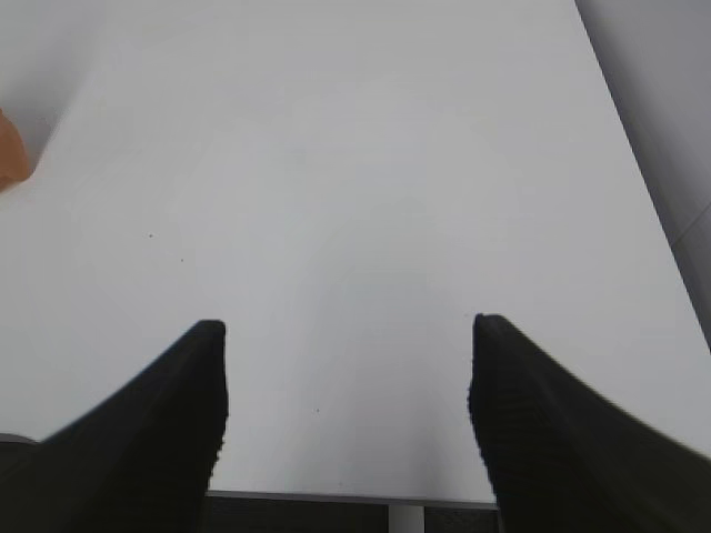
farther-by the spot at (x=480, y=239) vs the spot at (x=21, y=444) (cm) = 11.1
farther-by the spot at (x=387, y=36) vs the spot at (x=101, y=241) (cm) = 17.6
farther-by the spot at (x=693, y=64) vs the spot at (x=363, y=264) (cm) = 6.8
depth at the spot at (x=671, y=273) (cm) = 41.3
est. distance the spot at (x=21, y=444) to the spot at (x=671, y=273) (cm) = 44.6
